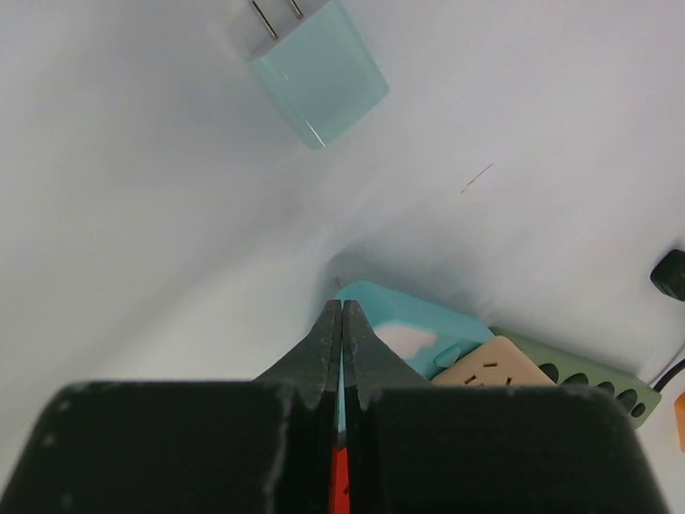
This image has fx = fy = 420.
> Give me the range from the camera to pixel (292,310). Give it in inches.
About 8.9 in from the camera.
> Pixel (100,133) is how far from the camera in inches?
I'd say 6.2 in.
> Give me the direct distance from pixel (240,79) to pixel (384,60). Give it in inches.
Close to 2.6 in.
